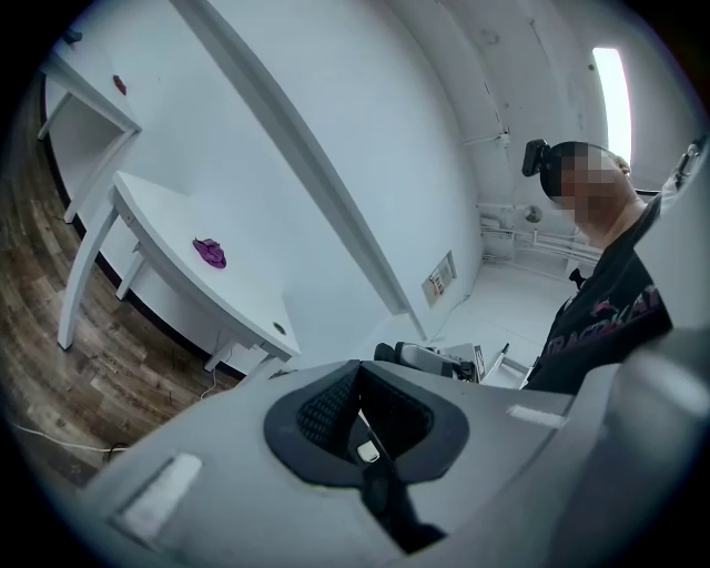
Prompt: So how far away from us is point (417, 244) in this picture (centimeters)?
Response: 132.3 centimeters.

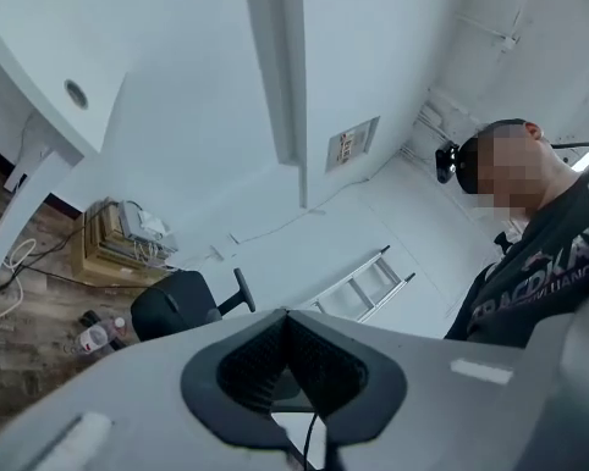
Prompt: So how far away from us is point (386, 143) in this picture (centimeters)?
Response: 172.4 centimeters.

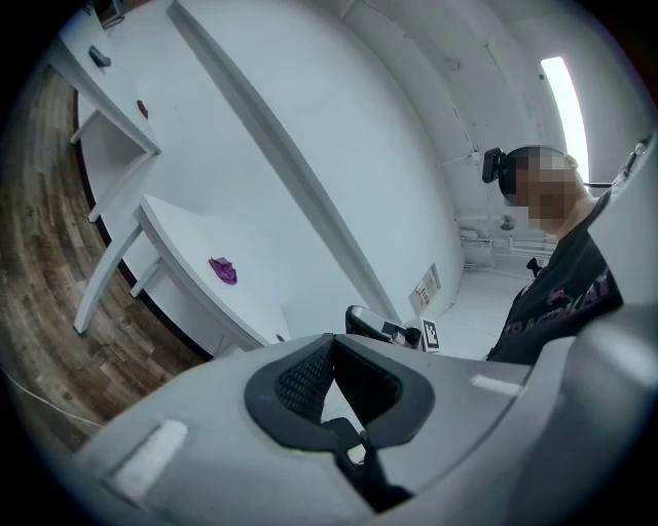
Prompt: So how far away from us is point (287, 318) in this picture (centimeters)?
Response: 108.1 centimeters.

